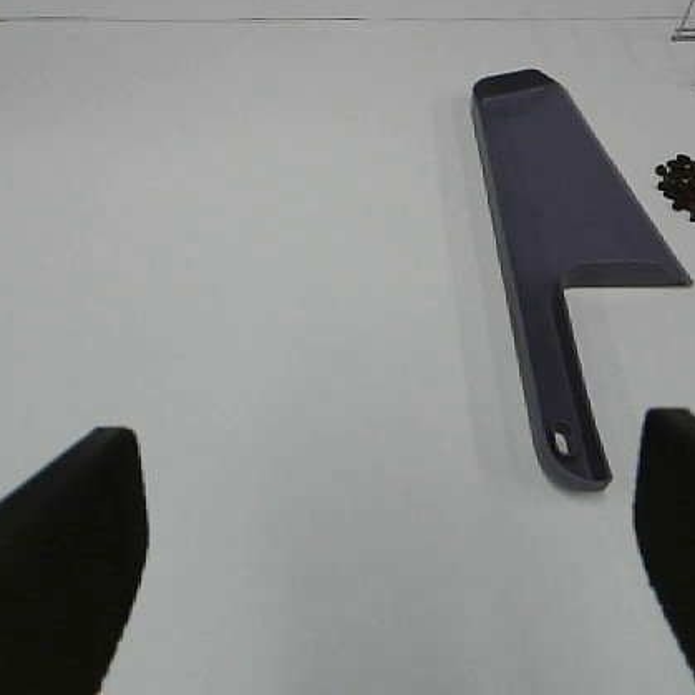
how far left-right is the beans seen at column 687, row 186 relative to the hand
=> right: 191 millimetres
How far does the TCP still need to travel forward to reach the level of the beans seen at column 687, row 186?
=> about 378 millimetres
